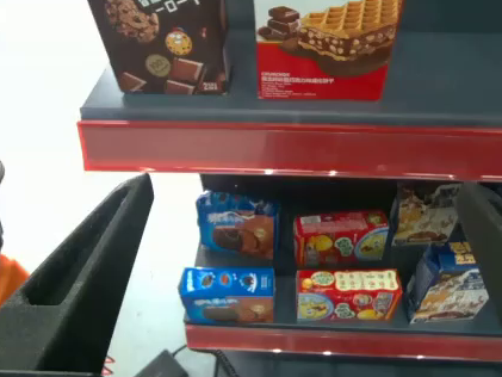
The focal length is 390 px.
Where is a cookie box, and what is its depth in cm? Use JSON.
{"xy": [160, 37], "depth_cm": 25.4}
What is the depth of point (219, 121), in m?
0.272
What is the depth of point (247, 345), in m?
0.569
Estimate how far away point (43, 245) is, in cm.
112.7
